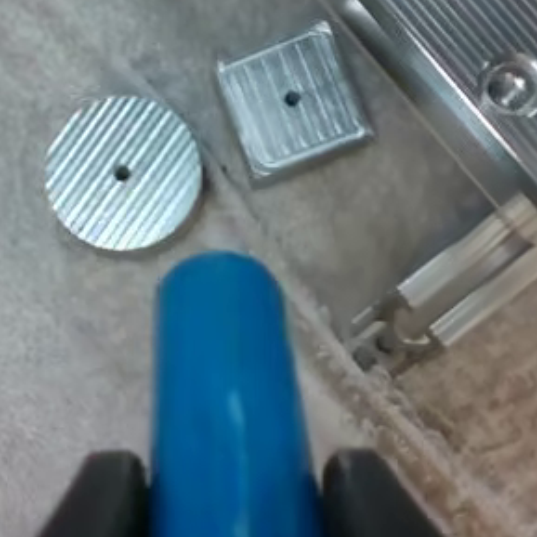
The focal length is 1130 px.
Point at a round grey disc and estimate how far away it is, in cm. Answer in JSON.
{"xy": [125, 158], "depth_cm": 35.6}
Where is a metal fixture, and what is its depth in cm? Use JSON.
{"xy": [294, 106], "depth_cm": 35.5}
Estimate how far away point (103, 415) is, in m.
0.372
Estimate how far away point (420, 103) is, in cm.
35.0
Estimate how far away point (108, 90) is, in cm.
38.8
